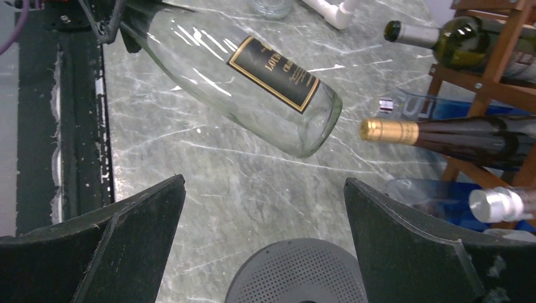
<question>If the dark wine bottle @ (488, 140) were exchanged with the grey perforated disc @ (302, 271), would the dark wine bottle @ (488, 140) have to travel rightward in the camera's view?</question>
<answer>no</answer>
<question>If I nudge the dark wine bottle @ (488, 140) closer to the grey perforated disc @ (302, 271), which way does it travel in the photo, left or right?</question>
<answer>left</answer>
